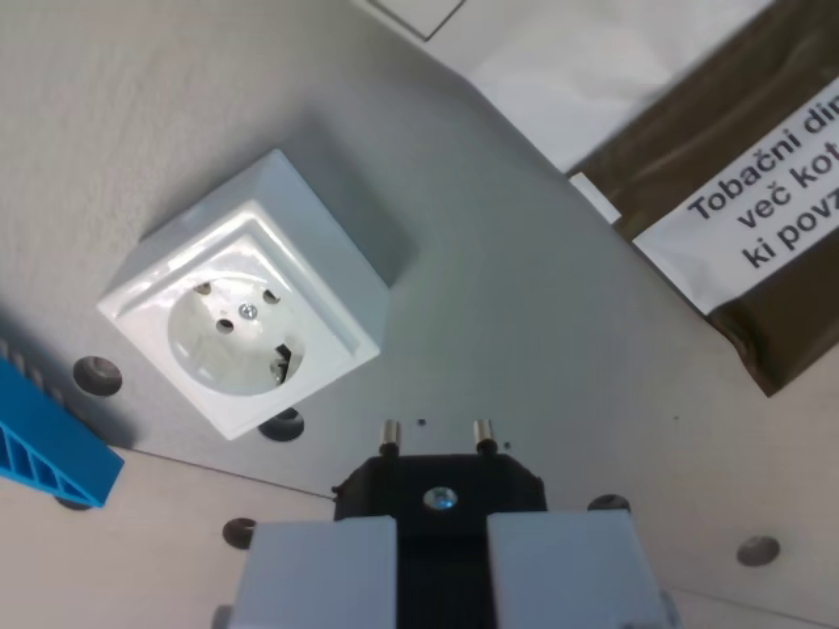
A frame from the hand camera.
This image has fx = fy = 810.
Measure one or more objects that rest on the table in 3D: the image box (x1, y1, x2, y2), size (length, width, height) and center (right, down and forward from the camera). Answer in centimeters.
1. white power socket: [98, 151, 388, 439]; [6.1, 5.9, 5.1]; [-5.2, -0.8, 25.6] cm

